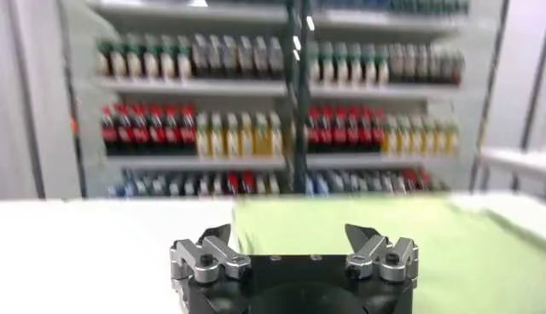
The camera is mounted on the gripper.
Q1. Give me the depth of the spot at (x=223, y=107). I need it in cm. Leave out the unit.
A1. 130.3

Q2. Estimate how far from the lens the spot at (x=478, y=43) is. I need it in cm. Leave out the unit.
A2. 137.2

Q3. What's the additional depth of the spot at (x=79, y=26) compared with the spot at (x=135, y=219) in cm? Leave out the unit.
A3. 69.8

Q4. The spot at (x=73, y=225) or the spot at (x=444, y=49), farther from camera?
A4. spot at (x=444, y=49)

Q5. How far is the spot at (x=106, y=223) from where the picture was taken in cm? Leave out the unit.
A5. 44.9

